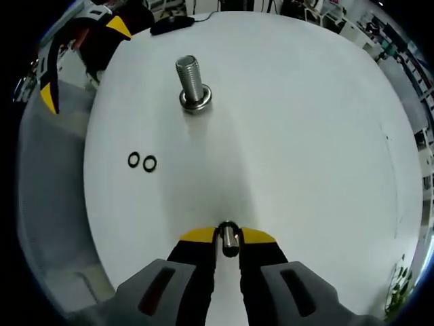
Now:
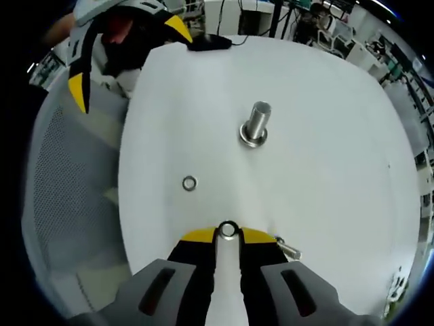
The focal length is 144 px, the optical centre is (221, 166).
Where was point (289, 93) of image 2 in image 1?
[253, 55]
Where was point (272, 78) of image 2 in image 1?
[234, 44]
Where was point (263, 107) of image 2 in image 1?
[185, 61]
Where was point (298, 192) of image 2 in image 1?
[260, 165]
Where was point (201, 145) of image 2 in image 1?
[145, 121]
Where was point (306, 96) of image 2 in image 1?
[275, 57]
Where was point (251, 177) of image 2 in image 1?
[195, 149]
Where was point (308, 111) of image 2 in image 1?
[278, 71]
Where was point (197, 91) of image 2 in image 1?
[151, 70]
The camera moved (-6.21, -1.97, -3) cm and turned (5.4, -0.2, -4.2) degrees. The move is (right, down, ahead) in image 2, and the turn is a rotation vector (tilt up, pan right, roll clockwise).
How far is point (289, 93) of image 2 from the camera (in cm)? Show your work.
In image 1: (253, 55)
Lens distortion: too large to triangulate
Depth by eye ~ 22.2 cm
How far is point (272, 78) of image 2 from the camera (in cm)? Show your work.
In image 1: (234, 44)
Lens distortion: too large to triangulate
Depth by eye ~ 23.4 cm
